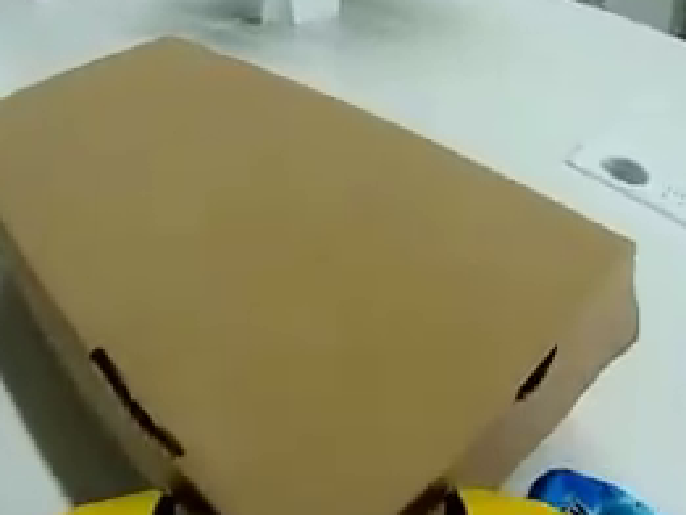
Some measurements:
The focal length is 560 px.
How far from the camera would you say the spot at x=461, y=432 is, in cm?
11.3
From this vantage point, how far off is the spot at x=440, y=237, in cm?
16.3
Which is the more faraway one, the spot at x=282, y=222 or the spot at x=1, y=342?
spot at x=1, y=342
Give me the range from the camera to the spot at x=177, y=348. I need it in cm.
12.9
